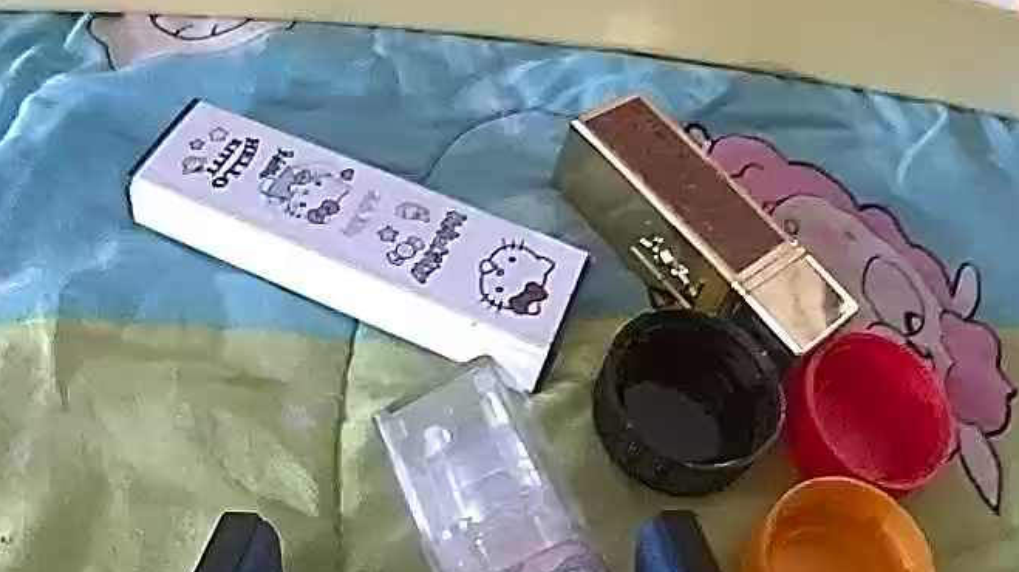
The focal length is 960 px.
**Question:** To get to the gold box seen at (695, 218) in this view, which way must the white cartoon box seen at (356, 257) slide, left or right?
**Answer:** right

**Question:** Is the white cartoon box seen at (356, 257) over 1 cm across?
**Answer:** yes

